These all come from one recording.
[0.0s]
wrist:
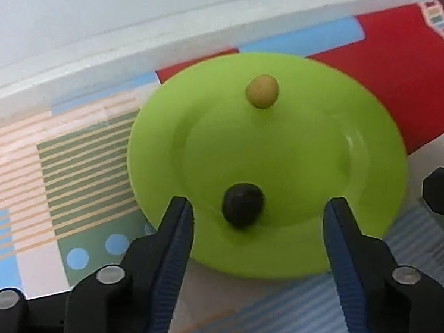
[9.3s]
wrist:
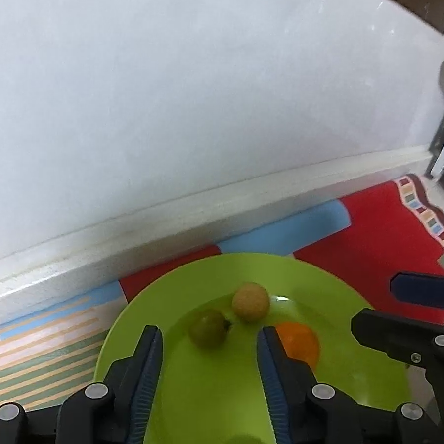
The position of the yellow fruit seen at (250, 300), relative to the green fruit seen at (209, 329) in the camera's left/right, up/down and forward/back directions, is 2.9cm to the right, 1.6cm up and 1.7cm forward.
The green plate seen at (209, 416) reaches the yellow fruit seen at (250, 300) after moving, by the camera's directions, 2.9cm to the right, 7.1cm up and 3.6cm forward.
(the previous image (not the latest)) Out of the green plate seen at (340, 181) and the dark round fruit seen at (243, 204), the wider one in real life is the green plate.
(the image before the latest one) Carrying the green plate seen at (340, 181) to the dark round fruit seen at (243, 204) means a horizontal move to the left in the frame.
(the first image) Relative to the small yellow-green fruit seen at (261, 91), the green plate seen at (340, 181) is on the right in the image.
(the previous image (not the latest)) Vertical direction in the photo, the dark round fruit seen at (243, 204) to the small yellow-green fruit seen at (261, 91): up.
